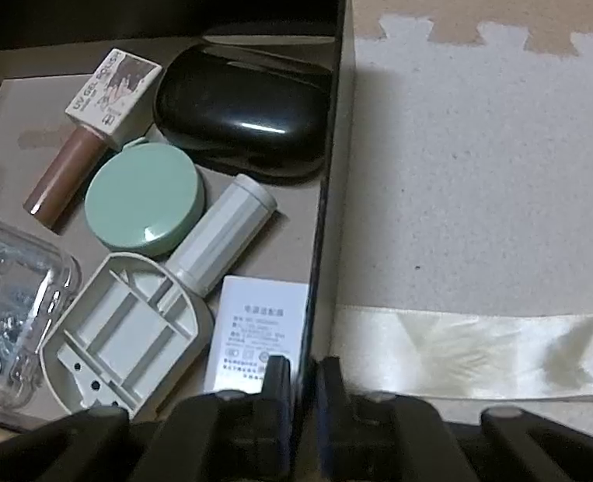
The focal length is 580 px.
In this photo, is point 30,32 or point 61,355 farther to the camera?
point 30,32

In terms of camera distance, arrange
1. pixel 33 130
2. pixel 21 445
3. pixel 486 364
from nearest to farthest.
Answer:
pixel 21 445 < pixel 486 364 < pixel 33 130

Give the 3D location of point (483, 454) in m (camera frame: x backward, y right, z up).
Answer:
(-0.081, 0.028, -0.032)

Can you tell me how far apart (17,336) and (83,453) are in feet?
0.575

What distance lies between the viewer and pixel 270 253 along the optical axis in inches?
8.87

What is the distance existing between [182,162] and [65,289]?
7.2cm

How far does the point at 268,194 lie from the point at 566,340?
12.4 cm

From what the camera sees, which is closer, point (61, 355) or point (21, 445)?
point (21, 445)

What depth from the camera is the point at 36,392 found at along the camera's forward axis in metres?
0.213

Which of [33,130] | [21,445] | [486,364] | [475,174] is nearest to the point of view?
[21,445]

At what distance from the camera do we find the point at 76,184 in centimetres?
23.9

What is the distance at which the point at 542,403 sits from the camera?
19.2 cm

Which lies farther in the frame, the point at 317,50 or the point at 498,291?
the point at 317,50

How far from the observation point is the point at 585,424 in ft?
0.618

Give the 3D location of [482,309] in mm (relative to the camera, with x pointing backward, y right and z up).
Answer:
(-210, 70, -26)

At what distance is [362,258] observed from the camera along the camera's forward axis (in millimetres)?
223

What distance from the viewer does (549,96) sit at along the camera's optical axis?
239 millimetres

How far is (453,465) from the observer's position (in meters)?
0.070

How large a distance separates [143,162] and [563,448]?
199mm

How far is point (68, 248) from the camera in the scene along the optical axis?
239 millimetres

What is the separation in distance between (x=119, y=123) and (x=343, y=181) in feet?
0.324

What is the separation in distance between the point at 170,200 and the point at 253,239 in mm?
36

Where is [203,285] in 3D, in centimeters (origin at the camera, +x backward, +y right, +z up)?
(-21.1, -3.4, -1.6)
